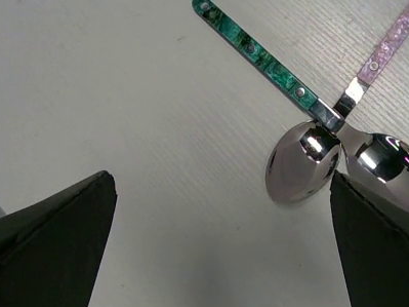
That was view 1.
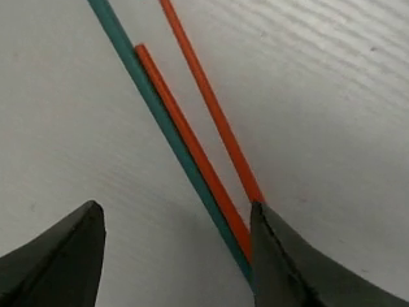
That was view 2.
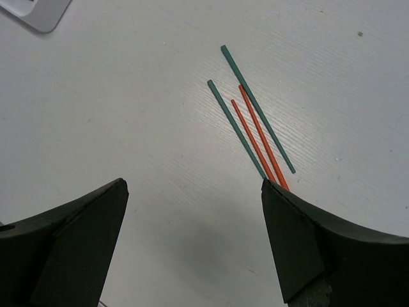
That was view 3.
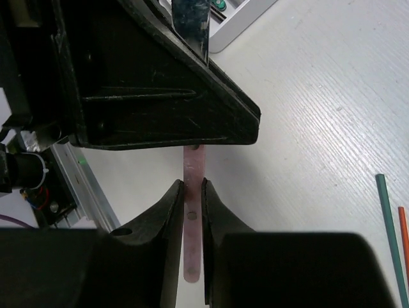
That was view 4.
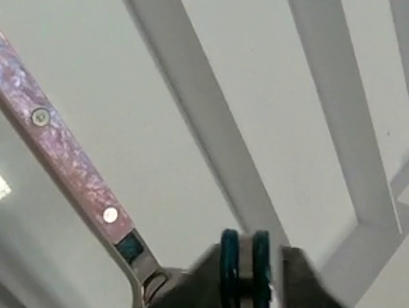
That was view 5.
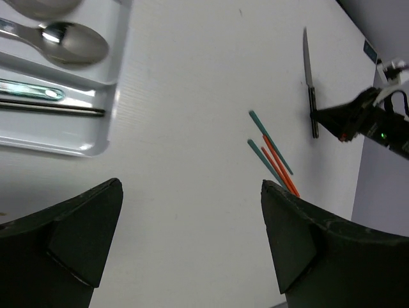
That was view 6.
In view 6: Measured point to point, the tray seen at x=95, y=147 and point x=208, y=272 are 10.8 inches apart.
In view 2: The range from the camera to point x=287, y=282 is 3.6 inches.
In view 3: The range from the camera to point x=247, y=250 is 12.5 inches.
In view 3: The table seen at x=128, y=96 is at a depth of 13.8 inches.
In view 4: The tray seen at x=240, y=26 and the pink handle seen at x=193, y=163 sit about 10.2 inches from each other.
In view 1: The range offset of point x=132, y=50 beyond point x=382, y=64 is 2.0 inches.
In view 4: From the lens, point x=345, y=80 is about 11.5 inches away.
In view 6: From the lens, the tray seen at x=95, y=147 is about 10.7 inches away.
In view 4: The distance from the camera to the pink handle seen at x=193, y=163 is 5.6 inches.
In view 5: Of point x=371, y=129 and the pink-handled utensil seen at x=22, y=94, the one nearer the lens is the pink-handled utensil seen at x=22, y=94.
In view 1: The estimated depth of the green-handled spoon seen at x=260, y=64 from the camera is 10.7 inches.
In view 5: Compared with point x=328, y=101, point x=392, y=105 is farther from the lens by 1.9 inches.
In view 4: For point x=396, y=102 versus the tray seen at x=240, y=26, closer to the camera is point x=396, y=102.
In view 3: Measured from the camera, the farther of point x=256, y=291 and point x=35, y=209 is point x=35, y=209.
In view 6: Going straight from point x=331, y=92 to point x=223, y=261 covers 18.3 inches.
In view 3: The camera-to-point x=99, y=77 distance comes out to 14.1 inches.
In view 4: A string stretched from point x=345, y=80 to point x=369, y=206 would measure 5.8 inches.
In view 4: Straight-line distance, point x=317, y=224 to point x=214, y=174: 5.6 inches.
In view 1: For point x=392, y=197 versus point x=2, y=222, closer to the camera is point x=2, y=222.
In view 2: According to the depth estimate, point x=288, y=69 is 8.3 inches from the camera.
